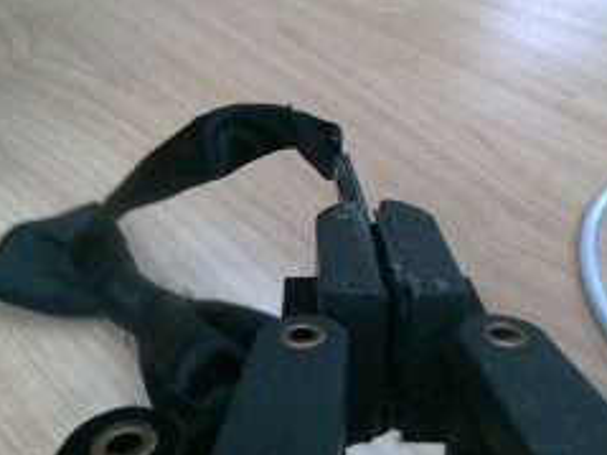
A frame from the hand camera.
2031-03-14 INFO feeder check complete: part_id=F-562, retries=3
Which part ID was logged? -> The logged part ID is F-562.
i need the depth for the spot seen at (62, 263) -> 18.4 cm
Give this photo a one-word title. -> Gripped
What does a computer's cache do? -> Stores frequently used data for quick access
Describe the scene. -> A dark gripper with two jaws is holding the end of a black fabric strip above a pale wood-grain surface. The rest of the strip loops and twists off to the left. Part of a curved, light-coloured cable or tube shows at the right edge.
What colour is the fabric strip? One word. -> Black
